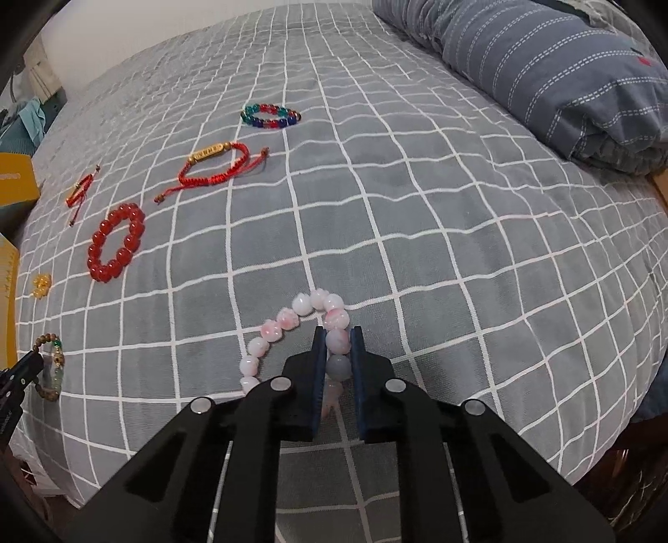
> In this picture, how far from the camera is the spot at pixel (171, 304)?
I'd estimate 14.0 centimetres.
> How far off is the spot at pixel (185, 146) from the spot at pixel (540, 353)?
About 36.3 centimetres, straight-line.
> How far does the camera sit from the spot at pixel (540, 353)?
Maybe 12.8 centimetres.
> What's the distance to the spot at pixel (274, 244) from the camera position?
15.9 centimetres, roughly.
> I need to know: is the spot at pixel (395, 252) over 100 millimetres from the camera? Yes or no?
yes
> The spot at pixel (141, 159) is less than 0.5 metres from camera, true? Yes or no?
yes
